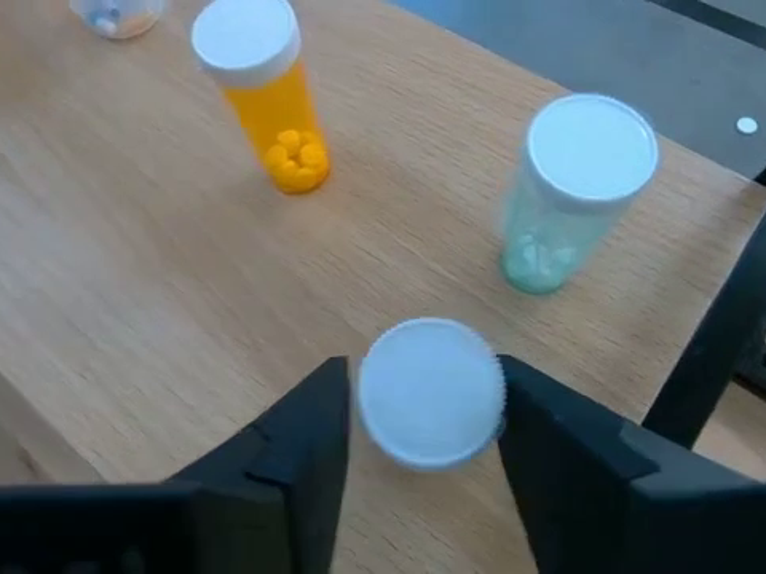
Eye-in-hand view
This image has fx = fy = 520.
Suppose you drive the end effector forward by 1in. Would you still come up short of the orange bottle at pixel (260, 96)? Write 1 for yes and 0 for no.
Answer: 1
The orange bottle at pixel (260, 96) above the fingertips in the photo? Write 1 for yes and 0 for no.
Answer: 1.
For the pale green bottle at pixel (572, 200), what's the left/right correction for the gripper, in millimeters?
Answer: 29mm right to line up with the pale green bottle at pixel (572, 200).
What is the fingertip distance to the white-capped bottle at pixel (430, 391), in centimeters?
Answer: The fingertips are 2cm from the white-capped bottle at pixel (430, 391).
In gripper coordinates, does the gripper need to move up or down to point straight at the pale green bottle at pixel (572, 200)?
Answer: In the tool frame, pointing straight at the pale green bottle at pixel (572, 200) requires the gripper to move up.
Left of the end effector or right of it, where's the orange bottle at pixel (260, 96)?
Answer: That's left.
